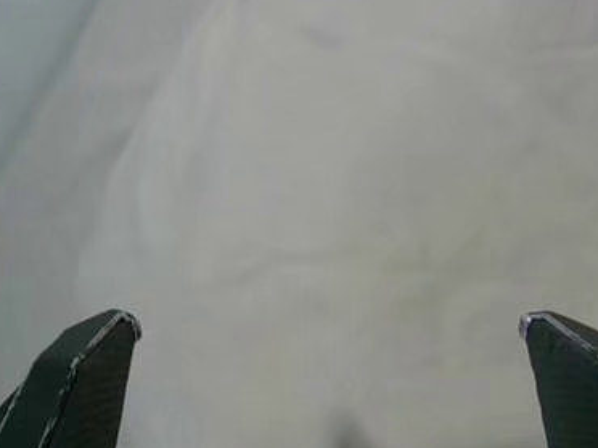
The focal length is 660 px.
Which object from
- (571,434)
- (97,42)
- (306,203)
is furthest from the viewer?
(97,42)

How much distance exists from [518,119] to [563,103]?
12 millimetres

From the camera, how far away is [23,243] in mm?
815

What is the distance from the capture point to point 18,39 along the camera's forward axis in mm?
900

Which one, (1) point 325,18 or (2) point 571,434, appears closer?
(2) point 571,434

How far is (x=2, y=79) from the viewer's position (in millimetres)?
915

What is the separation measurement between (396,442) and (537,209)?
0.242 feet

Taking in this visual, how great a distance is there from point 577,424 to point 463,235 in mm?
94

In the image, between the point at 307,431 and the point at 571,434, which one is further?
the point at 307,431

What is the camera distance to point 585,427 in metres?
0.090

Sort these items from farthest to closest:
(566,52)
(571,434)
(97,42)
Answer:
(97,42) → (566,52) → (571,434)

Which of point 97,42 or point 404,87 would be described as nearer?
point 404,87

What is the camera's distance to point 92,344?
9.0 centimetres

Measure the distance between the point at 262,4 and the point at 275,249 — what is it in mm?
124

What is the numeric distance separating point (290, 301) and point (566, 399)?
131 mm

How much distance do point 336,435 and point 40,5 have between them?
86.3 cm

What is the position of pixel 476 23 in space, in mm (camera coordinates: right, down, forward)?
(52, -59, 196)

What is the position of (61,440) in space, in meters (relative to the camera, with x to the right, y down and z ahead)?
(-0.028, 0.025, 0.075)

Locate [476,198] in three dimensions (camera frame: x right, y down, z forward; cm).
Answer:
(4.9, -0.7, 18.3)

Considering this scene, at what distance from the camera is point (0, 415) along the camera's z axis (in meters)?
0.077

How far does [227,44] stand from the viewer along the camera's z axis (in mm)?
308

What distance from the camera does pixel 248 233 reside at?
9.78 inches

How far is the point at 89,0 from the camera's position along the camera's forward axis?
90.0 cm
